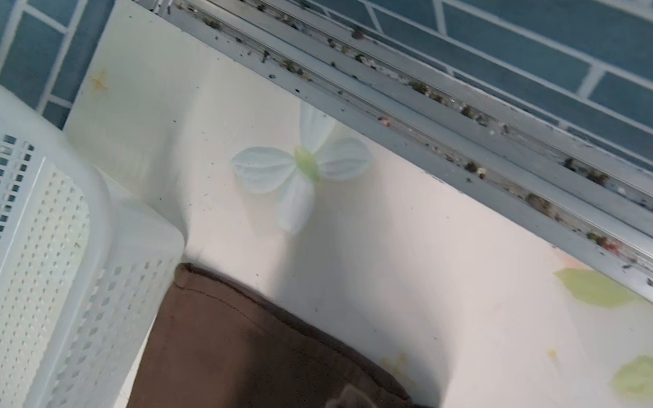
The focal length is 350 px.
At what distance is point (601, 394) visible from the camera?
7.22 inches

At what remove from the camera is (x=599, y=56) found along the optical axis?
0.17 m

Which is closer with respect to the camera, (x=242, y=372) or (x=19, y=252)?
(x=242, y=372)

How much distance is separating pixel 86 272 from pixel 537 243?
0.26m

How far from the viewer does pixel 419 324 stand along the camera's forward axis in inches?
8.94

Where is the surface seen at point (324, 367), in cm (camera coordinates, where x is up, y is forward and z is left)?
(-11.0, 24.2, 0.1)

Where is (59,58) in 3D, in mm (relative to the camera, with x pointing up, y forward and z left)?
(130, 385, 260)

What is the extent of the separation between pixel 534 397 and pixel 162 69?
1.242 feet

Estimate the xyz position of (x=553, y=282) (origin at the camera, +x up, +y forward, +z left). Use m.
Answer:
(-0.045, 0.202, -0.137)

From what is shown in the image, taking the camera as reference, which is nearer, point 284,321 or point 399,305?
point 399,305

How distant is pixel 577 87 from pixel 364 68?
6.39 inches

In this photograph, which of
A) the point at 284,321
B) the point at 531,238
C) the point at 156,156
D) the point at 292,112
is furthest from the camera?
the point at 156,156

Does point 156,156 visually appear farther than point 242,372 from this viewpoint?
Yes

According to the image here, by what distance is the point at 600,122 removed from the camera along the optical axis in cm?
21.9

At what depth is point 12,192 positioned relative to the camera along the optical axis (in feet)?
1.21

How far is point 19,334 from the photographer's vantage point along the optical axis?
371 millimetres

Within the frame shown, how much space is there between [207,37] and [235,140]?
96 millimetres

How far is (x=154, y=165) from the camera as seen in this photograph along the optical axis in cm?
33.2

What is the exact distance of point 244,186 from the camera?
0.968 ft

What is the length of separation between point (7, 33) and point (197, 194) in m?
0.22

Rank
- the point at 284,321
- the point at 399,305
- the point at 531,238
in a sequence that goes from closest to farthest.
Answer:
the point at 531,238
the point at 399,305
the point at 284,321

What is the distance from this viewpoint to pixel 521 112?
269 mm

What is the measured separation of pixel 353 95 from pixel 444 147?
84 millimetres
